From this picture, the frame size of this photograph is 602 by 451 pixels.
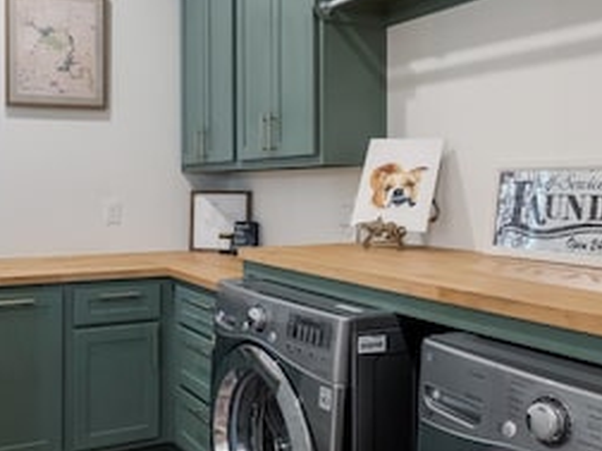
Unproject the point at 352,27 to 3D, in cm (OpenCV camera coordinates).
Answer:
(18, -75, 251)

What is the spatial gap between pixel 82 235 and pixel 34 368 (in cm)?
84

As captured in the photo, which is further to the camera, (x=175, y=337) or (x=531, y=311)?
(x=175, y=337)

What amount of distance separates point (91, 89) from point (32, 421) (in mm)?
1598

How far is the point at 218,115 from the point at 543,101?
1.49 meters

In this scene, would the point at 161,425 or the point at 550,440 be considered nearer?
the point at 550,440

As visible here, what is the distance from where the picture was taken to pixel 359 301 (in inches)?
69.6

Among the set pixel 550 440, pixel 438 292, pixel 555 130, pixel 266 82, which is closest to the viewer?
pixel 550 440

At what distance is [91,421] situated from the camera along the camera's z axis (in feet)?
9.05

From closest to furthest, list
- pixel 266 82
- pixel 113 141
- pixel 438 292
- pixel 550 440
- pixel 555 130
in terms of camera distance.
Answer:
1. pixel 550 440
2. pixel 438 292
3. pixel 555 130
4. pixel 266 82
5. pixel 113 141

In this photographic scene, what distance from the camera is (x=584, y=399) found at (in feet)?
3.72

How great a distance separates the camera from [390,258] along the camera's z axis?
209 cm

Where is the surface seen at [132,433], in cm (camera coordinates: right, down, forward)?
(-74, 89, 286)

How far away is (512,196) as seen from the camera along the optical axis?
7.00ft

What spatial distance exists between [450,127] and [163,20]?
179 centimetres

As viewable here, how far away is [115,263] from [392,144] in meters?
1.33

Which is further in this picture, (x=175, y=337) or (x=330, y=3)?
(x=175, y=337)

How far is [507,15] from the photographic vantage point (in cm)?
217

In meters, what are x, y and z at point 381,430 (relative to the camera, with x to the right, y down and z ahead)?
(0.17, 0.46, 1.60)

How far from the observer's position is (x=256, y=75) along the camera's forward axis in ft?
9.13

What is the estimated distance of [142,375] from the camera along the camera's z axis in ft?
9.38

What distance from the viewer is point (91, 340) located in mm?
2729

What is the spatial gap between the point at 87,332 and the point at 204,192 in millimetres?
1092
